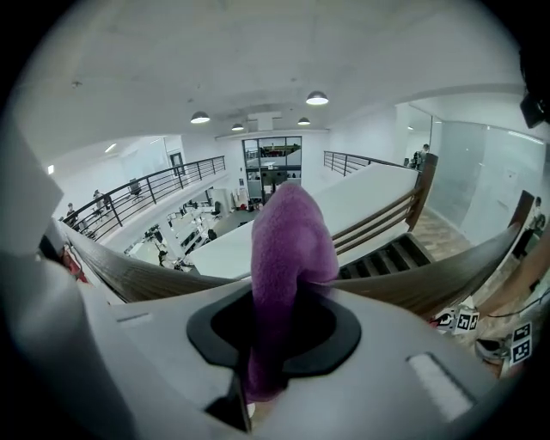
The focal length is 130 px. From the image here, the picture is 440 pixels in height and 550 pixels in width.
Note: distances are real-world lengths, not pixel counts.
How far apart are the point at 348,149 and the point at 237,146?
18.951 ft

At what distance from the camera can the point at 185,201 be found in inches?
157.41

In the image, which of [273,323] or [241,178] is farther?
[241,178]

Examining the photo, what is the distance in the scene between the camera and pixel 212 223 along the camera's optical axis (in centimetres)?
737.1

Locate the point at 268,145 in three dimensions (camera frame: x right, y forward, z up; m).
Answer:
(-0.612, 6.798, 3.938)

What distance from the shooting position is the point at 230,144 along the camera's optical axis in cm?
660.4

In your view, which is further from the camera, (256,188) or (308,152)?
(256,188)

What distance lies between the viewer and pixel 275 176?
298.57 inches

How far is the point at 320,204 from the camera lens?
1.639m

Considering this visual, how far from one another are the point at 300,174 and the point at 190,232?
6397 mm

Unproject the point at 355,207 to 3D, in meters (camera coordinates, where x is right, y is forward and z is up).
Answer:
(1.031, 1.607, 0.102)

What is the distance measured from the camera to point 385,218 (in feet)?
5.250

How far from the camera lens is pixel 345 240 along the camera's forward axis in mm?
1826

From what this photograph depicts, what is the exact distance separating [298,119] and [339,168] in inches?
144.66

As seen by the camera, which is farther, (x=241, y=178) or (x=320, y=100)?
(x=241, y=178)

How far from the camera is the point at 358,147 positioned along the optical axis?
3342mm

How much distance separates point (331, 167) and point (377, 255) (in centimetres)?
492.8
